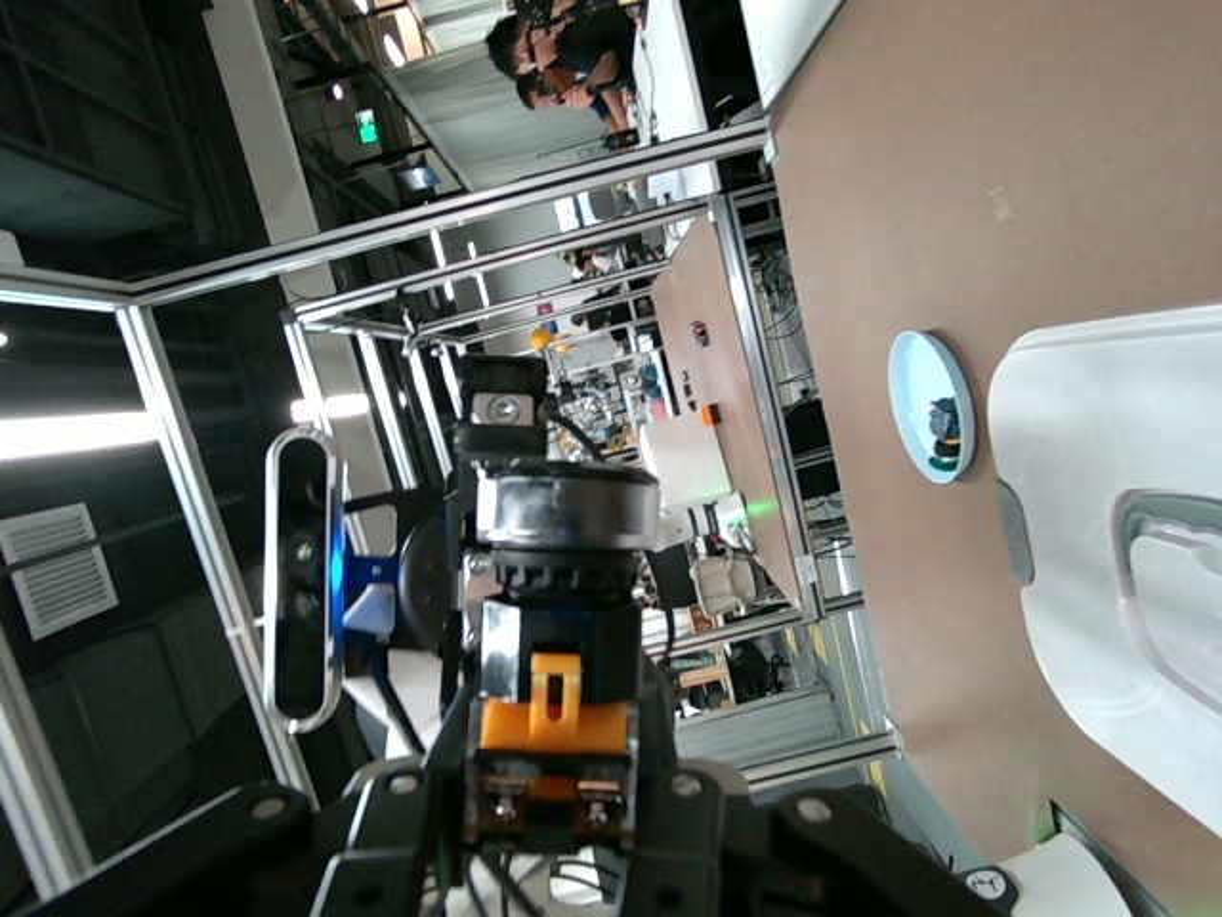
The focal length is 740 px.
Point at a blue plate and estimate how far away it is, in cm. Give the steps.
Location: (932, 409)
Endpoints: (920, 330), (945, 481)
Size in pixels = sqrt((945 - 920)^2 + (481 - 330)^2) = 153 px
True size: about 17.5 cm
Distance = focal length * true size / size in pixels = 740 * 17.5 / 153 = 84.6 cm
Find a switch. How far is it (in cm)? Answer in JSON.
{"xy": [554, 711], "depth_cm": 12.5}
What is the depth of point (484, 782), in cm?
12.1
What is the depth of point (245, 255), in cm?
129.6
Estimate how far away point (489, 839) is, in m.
0.123
